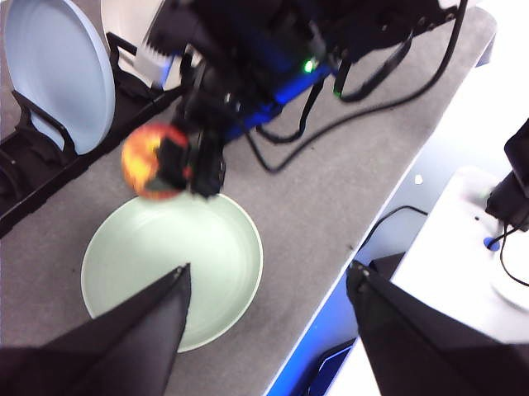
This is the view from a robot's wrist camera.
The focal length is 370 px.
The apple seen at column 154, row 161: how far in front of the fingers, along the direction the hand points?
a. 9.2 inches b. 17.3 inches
a
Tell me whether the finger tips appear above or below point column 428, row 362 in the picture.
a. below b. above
b
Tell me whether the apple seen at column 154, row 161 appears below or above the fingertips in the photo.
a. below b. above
b
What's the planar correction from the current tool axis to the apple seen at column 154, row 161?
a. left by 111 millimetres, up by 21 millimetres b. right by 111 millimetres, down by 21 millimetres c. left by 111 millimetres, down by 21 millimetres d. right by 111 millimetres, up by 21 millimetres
c
